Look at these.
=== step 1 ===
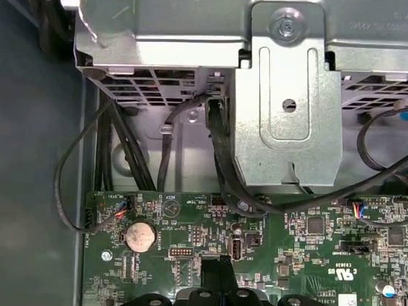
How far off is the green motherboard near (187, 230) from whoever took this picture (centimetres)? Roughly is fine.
21 cm
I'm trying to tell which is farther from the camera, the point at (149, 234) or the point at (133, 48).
the point at (149, 234)
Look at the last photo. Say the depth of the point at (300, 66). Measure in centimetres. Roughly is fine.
13 cm
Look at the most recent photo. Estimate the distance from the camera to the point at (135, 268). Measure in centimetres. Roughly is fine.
21 cm
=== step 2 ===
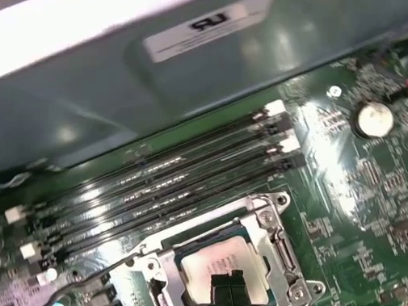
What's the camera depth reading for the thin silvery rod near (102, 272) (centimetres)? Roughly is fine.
18 cm
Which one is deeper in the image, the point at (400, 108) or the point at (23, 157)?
the point at (400, 108)
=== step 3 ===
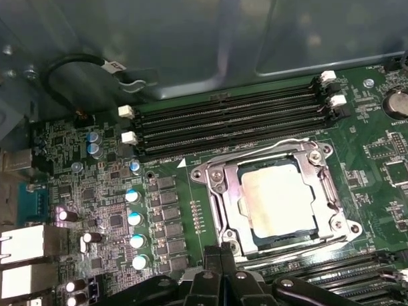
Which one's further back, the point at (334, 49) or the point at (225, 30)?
the point at (334, 49)
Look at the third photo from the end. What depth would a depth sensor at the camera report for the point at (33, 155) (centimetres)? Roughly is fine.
15 cm
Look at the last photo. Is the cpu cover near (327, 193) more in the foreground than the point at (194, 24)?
no
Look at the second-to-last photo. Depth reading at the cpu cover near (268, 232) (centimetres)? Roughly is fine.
18 cm
